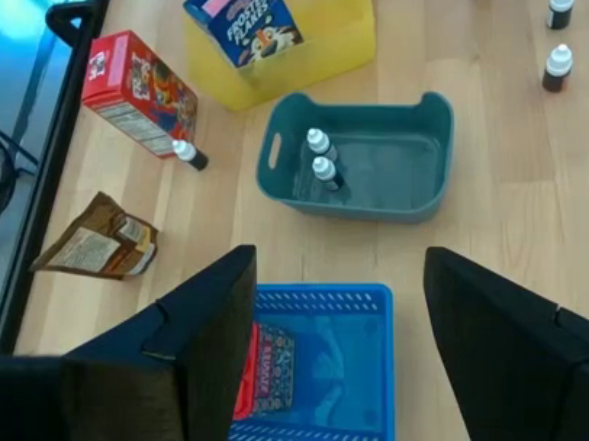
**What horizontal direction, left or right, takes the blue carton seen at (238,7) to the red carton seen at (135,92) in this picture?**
left

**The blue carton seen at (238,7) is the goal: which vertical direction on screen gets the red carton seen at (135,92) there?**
up

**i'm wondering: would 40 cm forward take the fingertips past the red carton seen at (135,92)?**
yes

